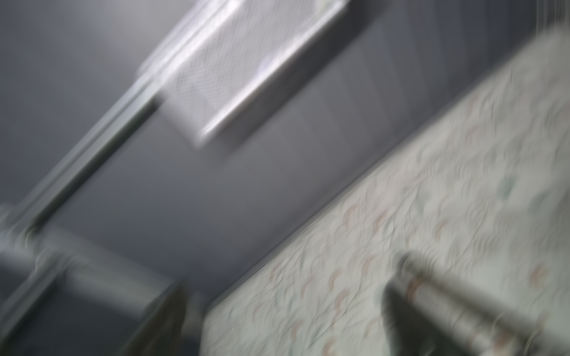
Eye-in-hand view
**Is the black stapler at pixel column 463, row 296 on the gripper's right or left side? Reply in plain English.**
Right!

